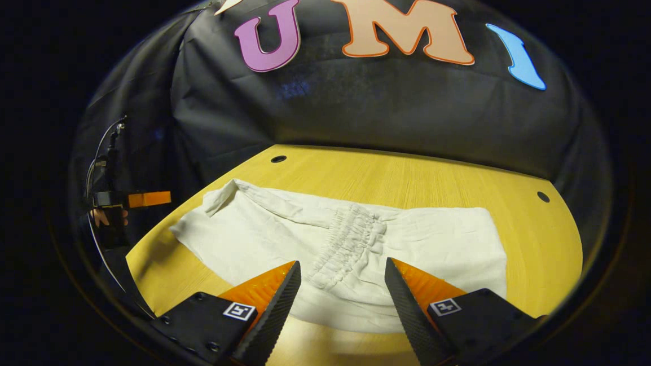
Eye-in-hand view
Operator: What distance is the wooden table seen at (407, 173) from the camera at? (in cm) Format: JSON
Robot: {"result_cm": 45.3}
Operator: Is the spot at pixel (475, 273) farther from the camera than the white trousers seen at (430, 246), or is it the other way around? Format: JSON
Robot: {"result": "white trousers seen at (430, 246)"}
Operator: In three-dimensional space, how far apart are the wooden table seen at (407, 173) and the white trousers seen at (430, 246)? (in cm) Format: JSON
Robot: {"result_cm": 28.8}
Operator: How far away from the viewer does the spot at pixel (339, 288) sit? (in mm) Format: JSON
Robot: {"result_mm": 171}
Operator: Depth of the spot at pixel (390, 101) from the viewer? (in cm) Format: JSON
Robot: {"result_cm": 43.8}
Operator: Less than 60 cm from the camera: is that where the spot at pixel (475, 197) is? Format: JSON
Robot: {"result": true}
